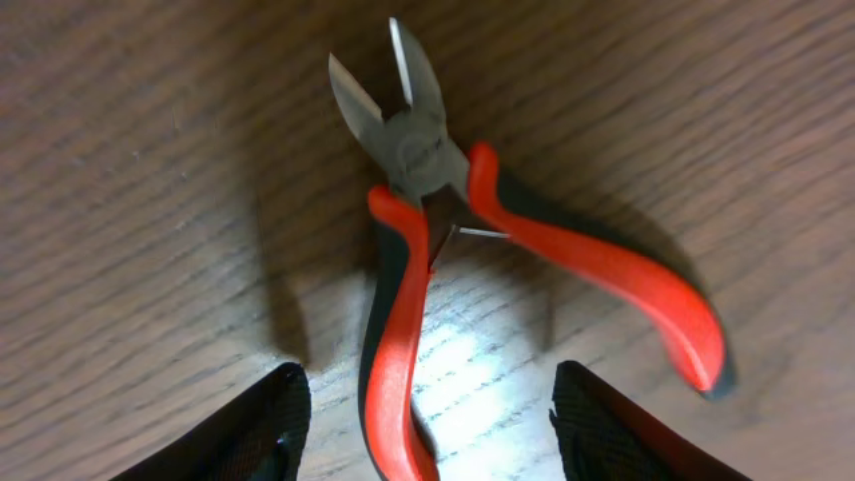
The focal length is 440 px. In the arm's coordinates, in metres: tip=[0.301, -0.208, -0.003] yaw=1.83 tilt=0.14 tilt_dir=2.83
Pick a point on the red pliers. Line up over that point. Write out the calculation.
Red pliers: at (422, 161)
Spot straight below the gripper: (420, 373)
Gap right in the picture ~ -0.001 m
Gap up in the picture ~ 0.051 m
Picture right, in the arm's axes = (cos(yaw), sin(yaw)) = (cos(1.83), sin(1.83)) = (-0.256, 0.967)
Picture up, in the arm's axes = (-sin(yaw), cos(yaw)) = (-0.967, -0.256)
Move = gap right * picture right + gap up * picture up = -0.001 * (-0.256, 0.967) + 0.051 * (-0.967, -0.256) = (-0.049, -0.014) m
New position = tip + move = (0.301, -0.208) + (-0.049, -0.014) = (0.252, -0.222) m
Distance to move = sqrt((-0.049)**2 + (-0.014)**2) = 0.051 m
Lined up before the move (within 0.02 m)? 0.051 >= 0.02, so no
